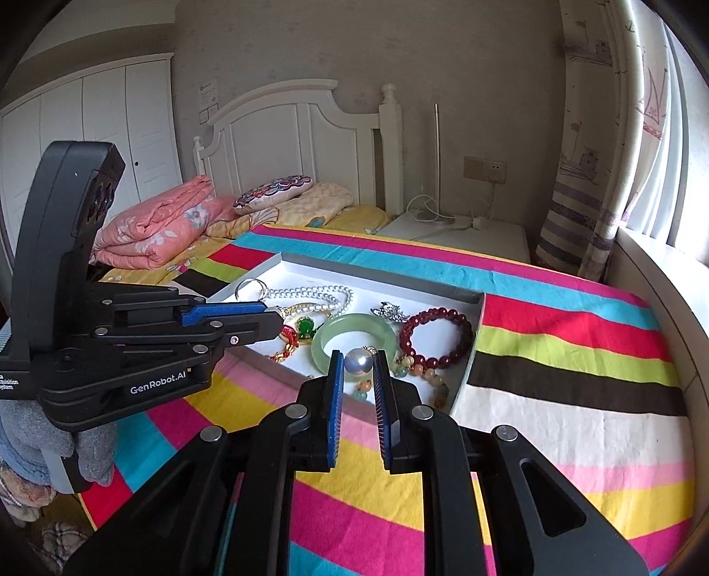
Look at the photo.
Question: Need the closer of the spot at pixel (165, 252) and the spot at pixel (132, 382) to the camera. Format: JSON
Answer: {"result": "spot at pixel (132, 382)"}

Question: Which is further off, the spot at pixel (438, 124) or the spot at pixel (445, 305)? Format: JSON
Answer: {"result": "spot at pixel (438, 124)"}

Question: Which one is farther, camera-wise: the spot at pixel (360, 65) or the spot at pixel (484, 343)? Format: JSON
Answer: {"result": "spot at pixel (360, 65)"}

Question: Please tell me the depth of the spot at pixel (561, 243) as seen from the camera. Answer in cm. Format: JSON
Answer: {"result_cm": 61.2}

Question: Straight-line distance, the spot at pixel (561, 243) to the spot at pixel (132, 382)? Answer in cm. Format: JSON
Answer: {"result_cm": 87.6}

